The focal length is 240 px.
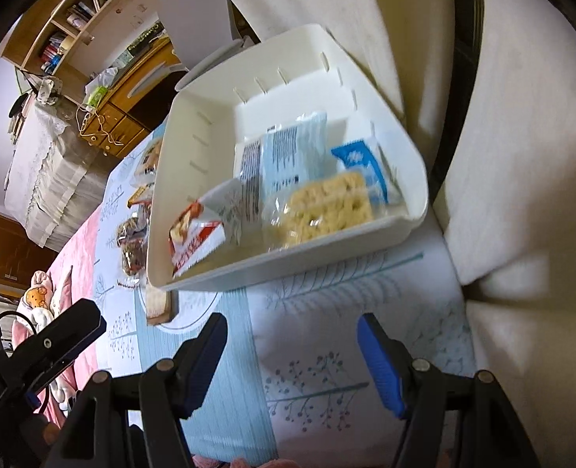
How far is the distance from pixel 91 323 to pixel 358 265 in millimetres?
219

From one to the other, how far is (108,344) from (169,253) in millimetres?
337

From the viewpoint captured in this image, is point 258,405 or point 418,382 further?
point 258,405

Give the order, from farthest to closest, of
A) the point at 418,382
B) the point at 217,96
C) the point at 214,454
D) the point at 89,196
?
1. the point at 89,196
2. the point at 217,96
3. the point at 214,454
4. the point at 418,382

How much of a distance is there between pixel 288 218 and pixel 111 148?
1604 mm

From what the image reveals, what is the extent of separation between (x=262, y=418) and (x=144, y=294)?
263 millimetres

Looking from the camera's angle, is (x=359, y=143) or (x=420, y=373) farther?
(x=359, y=143)

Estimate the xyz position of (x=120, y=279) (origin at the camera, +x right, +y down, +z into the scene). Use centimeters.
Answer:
(-32.7, 8.2, 38.1)

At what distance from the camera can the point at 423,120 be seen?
167 millimetres

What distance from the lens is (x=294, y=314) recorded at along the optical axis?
0.229 metres

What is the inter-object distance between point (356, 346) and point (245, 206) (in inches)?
7.12

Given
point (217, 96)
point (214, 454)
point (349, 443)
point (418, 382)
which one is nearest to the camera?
point (418, 382)

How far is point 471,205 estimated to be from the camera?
115 millimetres

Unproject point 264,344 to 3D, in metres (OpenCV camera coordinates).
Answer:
(-0.025, 0.114, 0.231)

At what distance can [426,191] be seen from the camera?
13.9cm

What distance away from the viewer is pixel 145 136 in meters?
1.230

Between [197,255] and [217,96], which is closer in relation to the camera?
[197,255]

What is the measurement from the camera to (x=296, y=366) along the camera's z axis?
211 mm

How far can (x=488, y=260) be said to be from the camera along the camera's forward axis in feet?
0.359

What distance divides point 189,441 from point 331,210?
1.169 feet

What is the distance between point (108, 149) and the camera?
3.871ft

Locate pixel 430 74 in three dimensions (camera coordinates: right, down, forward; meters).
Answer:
(0.098, -0.115, 0.119)

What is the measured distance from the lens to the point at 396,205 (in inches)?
8.28
